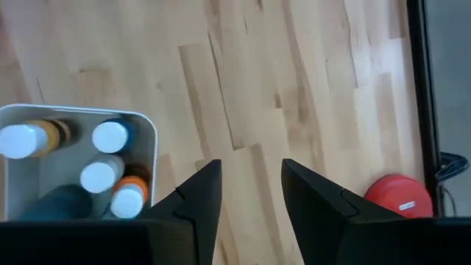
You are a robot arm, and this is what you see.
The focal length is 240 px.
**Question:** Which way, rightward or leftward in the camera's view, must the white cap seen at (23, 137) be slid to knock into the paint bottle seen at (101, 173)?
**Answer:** Rightward

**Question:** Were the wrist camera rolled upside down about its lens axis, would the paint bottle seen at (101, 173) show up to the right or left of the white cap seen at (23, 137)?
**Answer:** Left

